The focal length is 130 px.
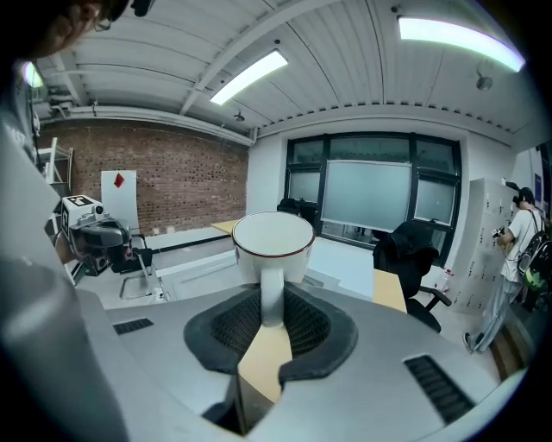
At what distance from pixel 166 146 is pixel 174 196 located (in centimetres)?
101.1

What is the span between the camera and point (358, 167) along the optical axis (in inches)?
85.17

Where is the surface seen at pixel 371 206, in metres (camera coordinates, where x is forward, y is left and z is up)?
(2.112, -1.792, 0.255)

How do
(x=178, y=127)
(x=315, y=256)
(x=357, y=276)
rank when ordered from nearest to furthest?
(x=357, y=276), (x=315, y=256), (x=178, y=127)

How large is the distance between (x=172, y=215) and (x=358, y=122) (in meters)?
3.951

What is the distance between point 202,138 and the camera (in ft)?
7.789

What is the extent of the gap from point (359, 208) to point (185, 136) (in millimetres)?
3763

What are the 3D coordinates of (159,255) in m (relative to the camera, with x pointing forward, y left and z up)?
(2.089, 2.353, -0.722)

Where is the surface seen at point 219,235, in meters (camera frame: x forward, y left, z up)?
(3.309, 1.480, -0.395)

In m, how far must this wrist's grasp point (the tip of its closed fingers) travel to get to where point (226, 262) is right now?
0.387

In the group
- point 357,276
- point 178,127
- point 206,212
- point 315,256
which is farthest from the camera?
point 206,212

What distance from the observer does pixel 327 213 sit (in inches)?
104.84

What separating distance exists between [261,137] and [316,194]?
2.057 meters

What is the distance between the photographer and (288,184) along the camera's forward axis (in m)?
3.111

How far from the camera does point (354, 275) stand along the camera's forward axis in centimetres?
34.8

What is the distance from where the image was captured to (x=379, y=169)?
6.350ft

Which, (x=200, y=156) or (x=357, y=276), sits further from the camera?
(x=200, y=156)

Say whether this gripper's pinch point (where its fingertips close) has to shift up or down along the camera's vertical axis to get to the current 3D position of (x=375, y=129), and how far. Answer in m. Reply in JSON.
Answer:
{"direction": "up", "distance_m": 1.704}

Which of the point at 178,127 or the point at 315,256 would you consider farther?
the point at 178,127

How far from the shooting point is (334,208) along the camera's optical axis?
255.6 centimetres

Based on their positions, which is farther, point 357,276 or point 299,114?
point 299,114

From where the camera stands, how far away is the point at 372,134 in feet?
6.111

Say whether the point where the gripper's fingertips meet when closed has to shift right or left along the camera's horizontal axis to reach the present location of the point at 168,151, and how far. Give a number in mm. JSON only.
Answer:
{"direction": "left", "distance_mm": 2054}

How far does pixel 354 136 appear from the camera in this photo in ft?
6.858

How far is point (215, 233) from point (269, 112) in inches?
120.86

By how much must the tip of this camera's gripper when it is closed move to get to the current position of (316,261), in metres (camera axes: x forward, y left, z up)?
(0.327, -0.150, -0.089)

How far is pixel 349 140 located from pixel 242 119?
2.088 metres
